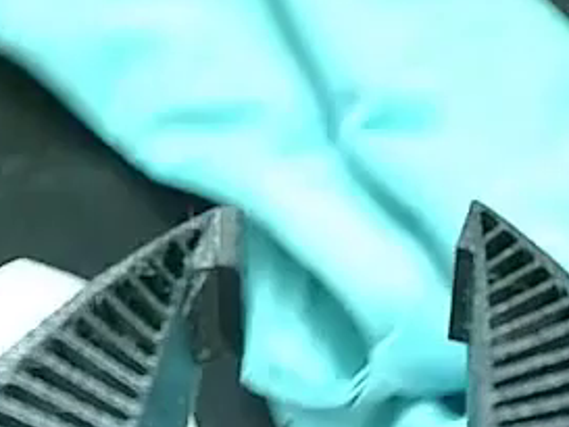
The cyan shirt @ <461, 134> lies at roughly 28.5 cm from the camera.
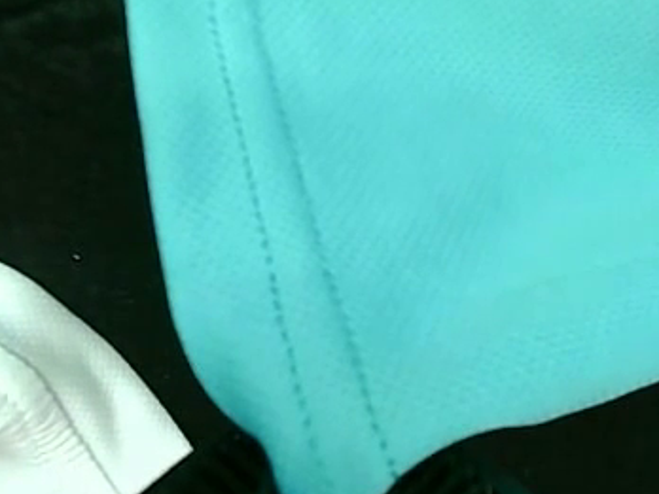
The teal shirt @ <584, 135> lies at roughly 15.1 cm from the camera.
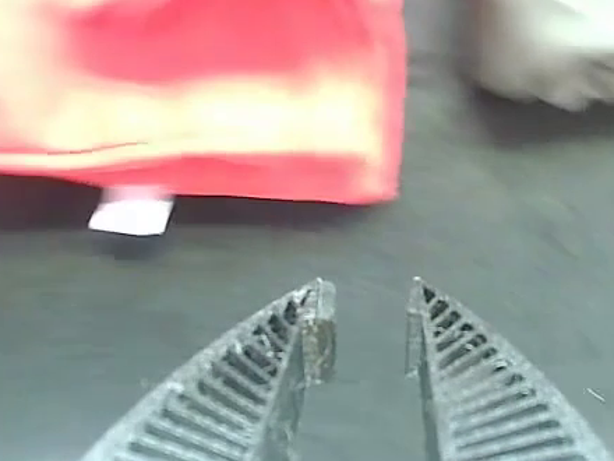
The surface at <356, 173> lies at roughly 18.5 cm from the camera.
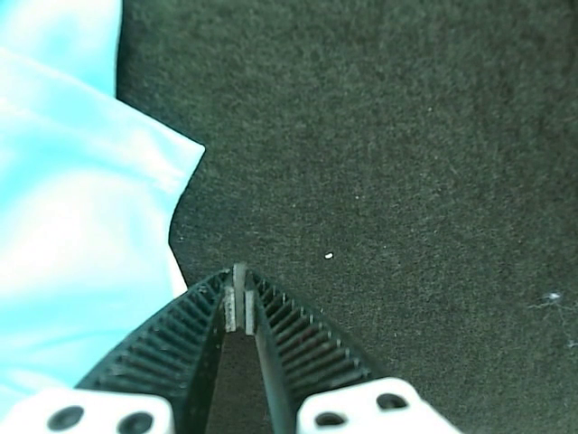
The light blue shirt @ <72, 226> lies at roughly 14.1 cm from the camera.
